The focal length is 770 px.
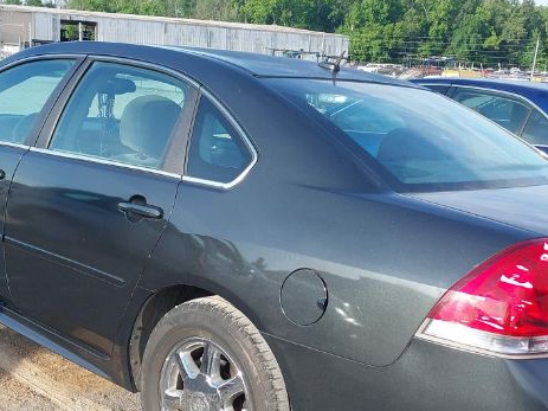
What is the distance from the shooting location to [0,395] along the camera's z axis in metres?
3.59

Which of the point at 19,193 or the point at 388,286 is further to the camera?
the point at 19,193

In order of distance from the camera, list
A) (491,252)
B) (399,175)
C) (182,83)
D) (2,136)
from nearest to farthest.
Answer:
(491,252) < (399,175) < (182,83) < (2,136)

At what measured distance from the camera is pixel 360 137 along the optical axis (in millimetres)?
2816

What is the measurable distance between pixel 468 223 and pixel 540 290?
290 millimetres

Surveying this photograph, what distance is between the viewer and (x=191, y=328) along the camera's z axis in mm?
2739

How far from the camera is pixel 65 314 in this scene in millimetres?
3299

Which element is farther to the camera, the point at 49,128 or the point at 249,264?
the point at 49,128

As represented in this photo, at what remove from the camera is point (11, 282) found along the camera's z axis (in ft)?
11.7

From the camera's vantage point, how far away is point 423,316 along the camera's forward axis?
2185mm

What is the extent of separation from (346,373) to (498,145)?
155 cm

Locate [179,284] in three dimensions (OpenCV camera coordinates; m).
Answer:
(-0.35, 0.29, 2.82)

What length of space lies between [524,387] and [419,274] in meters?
0.42

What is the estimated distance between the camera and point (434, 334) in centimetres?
217

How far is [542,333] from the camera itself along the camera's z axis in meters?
2.12

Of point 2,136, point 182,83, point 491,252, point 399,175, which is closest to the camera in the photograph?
point 491,252

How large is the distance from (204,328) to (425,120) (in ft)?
4.43

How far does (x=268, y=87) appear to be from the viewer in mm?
2995

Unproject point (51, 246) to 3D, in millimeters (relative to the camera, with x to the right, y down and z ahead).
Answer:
(-947, 177, 3282)

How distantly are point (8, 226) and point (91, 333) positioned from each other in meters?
0.70

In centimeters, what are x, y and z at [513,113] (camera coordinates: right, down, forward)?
(193, -74, 625)

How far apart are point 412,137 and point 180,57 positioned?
40.4 inches

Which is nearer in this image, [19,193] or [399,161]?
[399,161]
